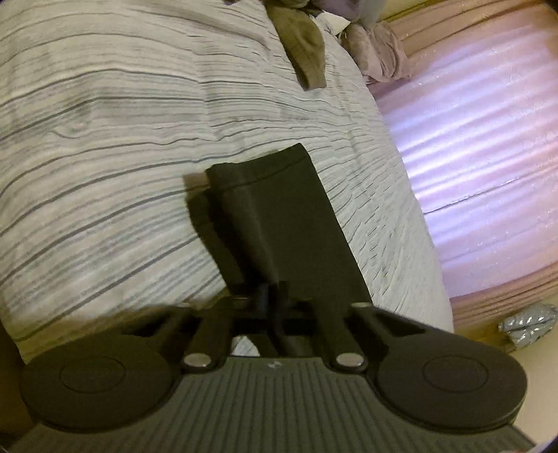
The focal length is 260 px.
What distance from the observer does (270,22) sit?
0.949 feet

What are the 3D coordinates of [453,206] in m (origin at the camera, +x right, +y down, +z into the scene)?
(1.088, -0.124, 1.331)

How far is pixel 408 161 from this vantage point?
1.368 m

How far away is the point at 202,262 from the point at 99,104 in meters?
0.106

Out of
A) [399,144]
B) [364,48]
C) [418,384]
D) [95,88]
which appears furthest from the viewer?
[399,144]

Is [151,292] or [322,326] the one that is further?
[151,292]

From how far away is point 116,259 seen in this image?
0.099 m

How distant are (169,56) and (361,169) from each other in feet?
1.316

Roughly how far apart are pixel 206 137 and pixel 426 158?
1507 millimetres

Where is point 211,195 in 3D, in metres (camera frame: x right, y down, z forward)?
(-0.037, -0.018, 0.148)

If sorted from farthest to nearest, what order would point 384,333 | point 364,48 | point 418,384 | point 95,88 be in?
1. point 364,48
2. point 95,88
3. point 384,333
4. point 418,384

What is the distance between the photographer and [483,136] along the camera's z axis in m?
1.097

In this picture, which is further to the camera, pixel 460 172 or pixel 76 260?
pixel 460 172

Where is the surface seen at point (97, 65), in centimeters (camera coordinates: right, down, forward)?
(-10.0, -9.0, 10.0)

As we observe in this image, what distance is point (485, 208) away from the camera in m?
1.230

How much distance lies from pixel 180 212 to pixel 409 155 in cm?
153.2

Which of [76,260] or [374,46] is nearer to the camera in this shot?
[76,260]

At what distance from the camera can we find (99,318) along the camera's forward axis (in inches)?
3.38

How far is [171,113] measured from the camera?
148 mm

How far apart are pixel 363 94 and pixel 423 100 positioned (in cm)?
70.1

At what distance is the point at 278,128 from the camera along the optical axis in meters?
0.252

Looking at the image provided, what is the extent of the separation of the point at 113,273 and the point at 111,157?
0.189ft

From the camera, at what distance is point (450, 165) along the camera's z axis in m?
1.259
